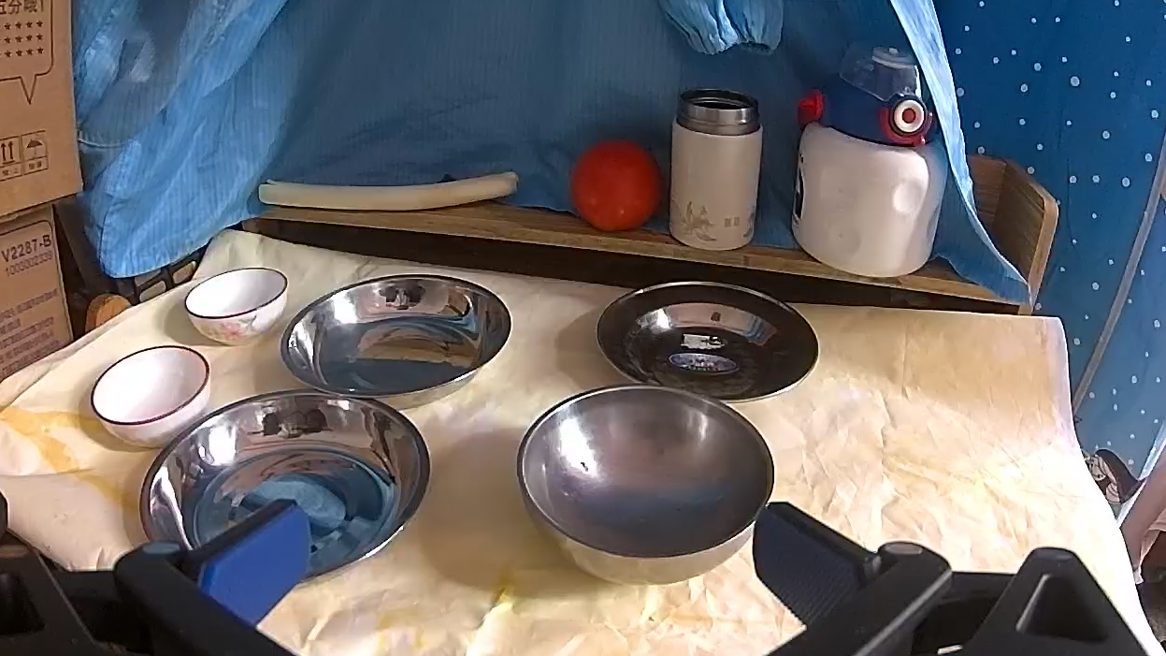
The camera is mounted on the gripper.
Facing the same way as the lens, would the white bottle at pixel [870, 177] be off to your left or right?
right
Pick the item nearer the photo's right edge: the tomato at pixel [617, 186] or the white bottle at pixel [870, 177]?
the white bottle
